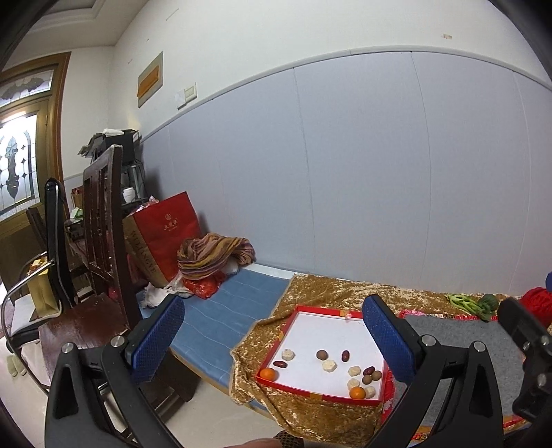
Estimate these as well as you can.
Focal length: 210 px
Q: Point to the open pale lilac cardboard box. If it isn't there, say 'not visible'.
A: not visible
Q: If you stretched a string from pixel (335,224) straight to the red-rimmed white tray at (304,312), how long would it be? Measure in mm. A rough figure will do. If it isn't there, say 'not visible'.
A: 305 millimetres
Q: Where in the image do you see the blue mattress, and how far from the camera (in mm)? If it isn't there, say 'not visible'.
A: (224,317), 633 millimetres
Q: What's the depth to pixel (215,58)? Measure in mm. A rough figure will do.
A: 703 millimetres
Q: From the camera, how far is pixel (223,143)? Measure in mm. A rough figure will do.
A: 836 millimetres
